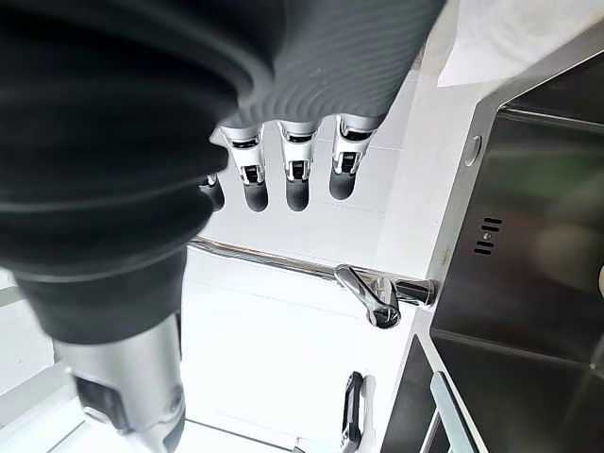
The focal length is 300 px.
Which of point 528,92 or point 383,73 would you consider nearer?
point 383,73

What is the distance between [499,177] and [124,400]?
43.5cm

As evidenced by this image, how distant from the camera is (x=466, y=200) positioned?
0.386 meters

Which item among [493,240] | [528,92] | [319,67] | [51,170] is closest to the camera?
[51,170]

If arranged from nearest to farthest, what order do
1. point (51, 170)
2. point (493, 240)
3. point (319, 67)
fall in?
point (51, 170)
point (319, 67)
point (493, 240)

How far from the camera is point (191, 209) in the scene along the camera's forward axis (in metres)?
0.062

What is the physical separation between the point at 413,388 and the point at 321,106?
1.728 feet

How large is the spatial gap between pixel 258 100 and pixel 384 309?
360 millimetres

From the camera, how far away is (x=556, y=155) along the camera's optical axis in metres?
0.336

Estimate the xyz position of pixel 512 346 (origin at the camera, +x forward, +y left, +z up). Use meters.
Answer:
(0.421, -0.324, -0.145)

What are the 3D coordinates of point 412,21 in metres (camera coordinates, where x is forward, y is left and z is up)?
(0.064, -0.028, 0.048)

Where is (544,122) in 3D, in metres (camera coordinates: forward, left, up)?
(0.323, -0.287, 0.135)

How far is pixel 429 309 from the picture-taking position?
1.439 ft

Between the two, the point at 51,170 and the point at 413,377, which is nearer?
the point at 51,170

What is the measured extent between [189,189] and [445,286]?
43.5cm

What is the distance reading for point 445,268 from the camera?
415mm

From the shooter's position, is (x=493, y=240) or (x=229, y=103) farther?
(x=493, y=240)

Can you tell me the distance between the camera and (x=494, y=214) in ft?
1.236

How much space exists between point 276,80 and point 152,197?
4.4 centimetres

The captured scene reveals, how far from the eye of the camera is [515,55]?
0.331 m

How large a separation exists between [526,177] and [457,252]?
11.7 cm

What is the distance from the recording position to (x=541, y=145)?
13.24 inches

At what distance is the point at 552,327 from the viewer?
0.405 m
